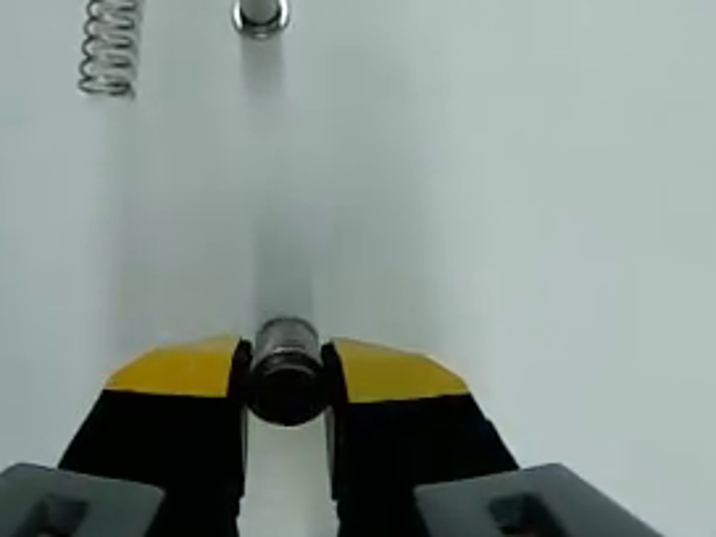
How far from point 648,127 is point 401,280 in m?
0.11

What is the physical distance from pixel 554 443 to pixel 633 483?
4.2 cm

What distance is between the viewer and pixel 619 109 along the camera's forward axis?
17.8cm

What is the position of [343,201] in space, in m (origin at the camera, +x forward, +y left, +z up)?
(0.159, 0.004, 0.019)

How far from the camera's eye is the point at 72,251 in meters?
0.15

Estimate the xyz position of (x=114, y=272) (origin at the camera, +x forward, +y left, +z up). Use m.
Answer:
(0.148, 0.068, -0.003)

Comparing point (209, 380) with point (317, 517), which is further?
point (317, 517)

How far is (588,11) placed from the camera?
0.585 ft

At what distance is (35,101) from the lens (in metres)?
0.14

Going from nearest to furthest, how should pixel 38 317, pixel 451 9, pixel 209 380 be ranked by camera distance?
pixel 209 380, pixel 38 317, pixel 451 9

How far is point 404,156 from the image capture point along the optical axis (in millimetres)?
163

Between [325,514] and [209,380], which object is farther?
[325,514]

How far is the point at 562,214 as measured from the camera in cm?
17.1

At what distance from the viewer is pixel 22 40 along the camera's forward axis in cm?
14.4

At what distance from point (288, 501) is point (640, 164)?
156mm

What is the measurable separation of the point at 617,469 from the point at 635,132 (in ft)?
0.38

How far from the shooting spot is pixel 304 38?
15.9 cm

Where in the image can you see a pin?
(288, 372)
